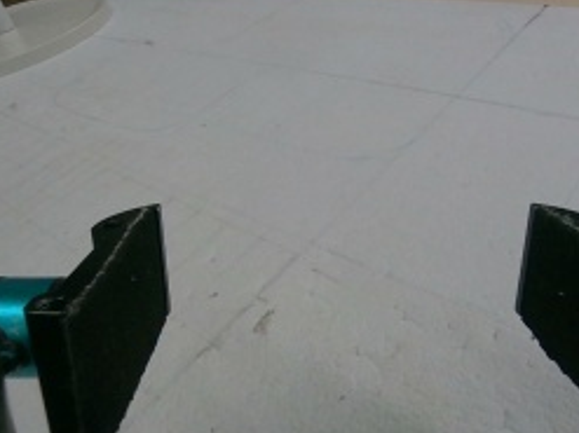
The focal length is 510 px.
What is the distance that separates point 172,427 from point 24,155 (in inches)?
9.02

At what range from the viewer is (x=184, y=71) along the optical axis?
36.5 cm

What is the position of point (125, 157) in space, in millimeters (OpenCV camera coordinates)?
(-91, -33, 284)

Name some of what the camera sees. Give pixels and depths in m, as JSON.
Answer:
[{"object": "white mat", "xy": [345, 324], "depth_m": 0.165}]

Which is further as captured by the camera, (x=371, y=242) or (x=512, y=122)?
(x=512, y=122)

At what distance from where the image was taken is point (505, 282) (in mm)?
166

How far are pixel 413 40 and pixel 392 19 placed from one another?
4.6 centimetres

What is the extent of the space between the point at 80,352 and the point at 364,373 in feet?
0.325

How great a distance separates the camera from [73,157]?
11.65 inches

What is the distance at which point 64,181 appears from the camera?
27.7 centimetres

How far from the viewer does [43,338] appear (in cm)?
6.7

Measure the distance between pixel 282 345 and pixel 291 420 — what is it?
2.7 centimetres

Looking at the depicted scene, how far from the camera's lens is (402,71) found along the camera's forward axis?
0.297 meters

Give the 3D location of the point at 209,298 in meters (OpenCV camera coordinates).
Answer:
(-0.029, 0.030, 0.187)

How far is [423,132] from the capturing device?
24.4 centimetres

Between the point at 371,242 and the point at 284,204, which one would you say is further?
the point at 284,204

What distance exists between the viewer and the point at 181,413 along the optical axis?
152 mm

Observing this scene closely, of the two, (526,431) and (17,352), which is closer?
(17,352)
